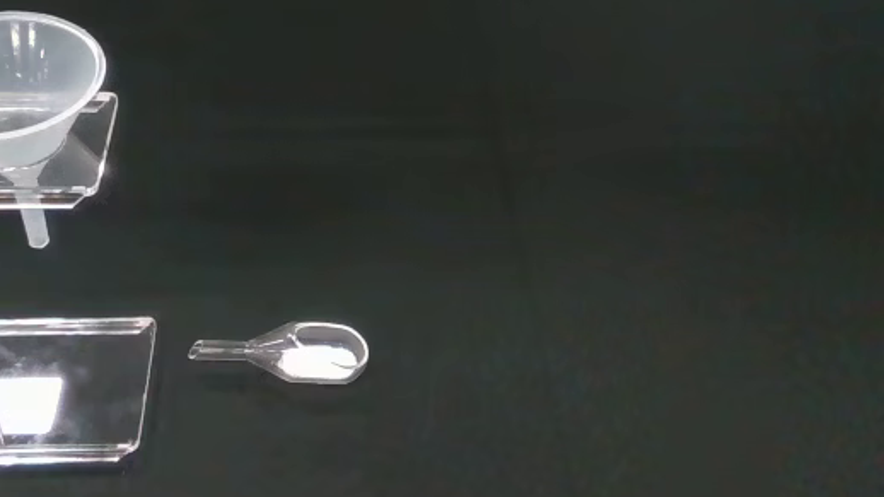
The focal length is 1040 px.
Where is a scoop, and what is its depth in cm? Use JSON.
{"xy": [299, 350], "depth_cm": 62.5}
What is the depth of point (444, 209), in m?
0.73
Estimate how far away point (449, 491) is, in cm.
56.3
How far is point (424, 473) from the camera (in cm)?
57.0
